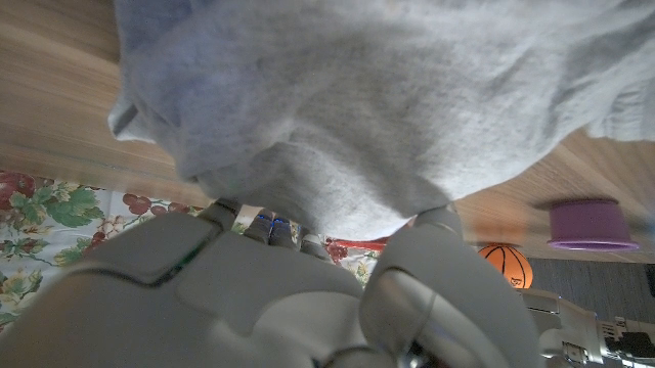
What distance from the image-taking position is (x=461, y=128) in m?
0.076

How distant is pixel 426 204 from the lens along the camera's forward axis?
0.094m

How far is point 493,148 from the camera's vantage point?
8.1 cm

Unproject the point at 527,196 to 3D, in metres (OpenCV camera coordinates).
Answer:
(0.219, 0.007, 0.243)

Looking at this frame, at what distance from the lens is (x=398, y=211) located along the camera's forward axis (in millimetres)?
101

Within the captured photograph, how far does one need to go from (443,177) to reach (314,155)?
0.050m

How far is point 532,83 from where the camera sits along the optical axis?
0.071 meters

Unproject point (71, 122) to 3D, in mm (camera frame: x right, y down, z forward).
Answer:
(-231, -57, 208)

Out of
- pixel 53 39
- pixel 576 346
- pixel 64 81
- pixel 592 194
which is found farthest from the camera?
pixel 576 346

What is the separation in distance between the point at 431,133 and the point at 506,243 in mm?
634

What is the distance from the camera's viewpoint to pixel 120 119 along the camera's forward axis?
0.351 feet

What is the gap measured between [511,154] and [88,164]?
19.19 inches

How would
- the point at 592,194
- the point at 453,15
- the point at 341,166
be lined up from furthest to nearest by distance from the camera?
the point at 592,194
the point at 341,166
the point at 453,15

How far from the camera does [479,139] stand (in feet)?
0.257

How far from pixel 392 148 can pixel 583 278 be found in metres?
2.206

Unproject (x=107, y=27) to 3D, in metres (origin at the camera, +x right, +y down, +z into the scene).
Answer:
(-0.102, -0.071, 0.108)

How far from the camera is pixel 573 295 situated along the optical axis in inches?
57.47

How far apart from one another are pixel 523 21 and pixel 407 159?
47mm

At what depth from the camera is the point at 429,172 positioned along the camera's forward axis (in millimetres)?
85

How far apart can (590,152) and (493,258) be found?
0.479 metres

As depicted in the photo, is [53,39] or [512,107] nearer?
[512,107]

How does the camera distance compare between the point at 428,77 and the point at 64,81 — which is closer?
the point at 428,77

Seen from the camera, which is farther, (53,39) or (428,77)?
(53,39)
